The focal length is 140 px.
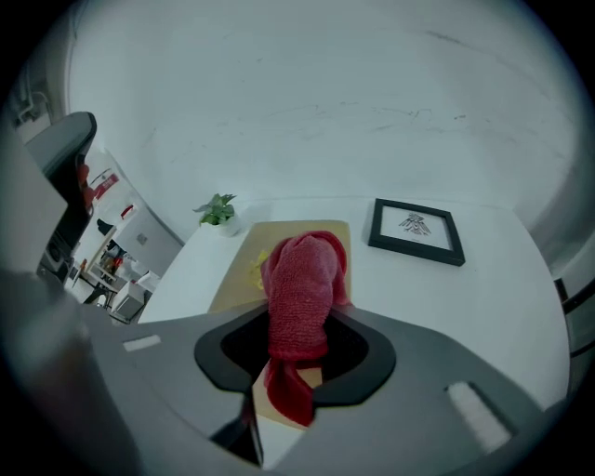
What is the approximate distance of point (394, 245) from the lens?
0.180 metres

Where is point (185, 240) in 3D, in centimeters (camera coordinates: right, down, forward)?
(-72.6, 3.8, 75.8)

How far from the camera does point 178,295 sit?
208mm

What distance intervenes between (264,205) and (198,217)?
371 mm

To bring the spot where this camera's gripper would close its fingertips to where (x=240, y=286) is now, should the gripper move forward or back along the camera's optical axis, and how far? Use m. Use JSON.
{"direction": "forward", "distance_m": 0.048}

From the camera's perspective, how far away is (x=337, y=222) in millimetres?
186

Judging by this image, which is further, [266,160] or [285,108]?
[266,160]

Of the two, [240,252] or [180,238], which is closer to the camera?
[240,252]

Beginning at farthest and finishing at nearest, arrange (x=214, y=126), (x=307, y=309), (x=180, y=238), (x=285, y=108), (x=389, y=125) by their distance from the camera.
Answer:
(x=180, y=238) > (x=214, y=126) > (x=285, y=108) > (x=389, y=125) > (x=307, y=309)

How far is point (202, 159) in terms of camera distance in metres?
0.304

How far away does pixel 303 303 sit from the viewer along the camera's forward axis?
7.7 centimetres

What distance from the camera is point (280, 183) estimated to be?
12.23 inches

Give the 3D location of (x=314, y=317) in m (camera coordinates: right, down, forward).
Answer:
(0.009, 0.049, 0.076)

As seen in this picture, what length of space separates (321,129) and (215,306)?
1.014ft

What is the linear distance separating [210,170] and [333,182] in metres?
0.321

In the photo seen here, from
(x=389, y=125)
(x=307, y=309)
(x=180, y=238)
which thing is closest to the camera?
(x=307, y=309)

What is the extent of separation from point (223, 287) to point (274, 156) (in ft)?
0.837

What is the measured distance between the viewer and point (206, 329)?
57mm

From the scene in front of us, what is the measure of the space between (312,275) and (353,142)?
0.240 metres

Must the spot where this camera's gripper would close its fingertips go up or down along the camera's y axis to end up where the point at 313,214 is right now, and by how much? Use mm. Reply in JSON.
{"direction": "up", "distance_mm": 94}

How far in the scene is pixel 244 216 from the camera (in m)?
0.330

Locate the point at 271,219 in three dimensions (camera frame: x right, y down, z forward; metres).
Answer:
(-0.058, -0.031, 0.297)

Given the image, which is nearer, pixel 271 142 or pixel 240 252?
pixel 240 252

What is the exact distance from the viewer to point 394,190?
0.247 metres

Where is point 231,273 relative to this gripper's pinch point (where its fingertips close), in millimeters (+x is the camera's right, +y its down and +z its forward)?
(-80, -1, 64)

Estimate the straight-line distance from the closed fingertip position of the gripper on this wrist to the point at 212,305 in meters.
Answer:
0.111

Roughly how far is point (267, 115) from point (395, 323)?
32.4 centimetres
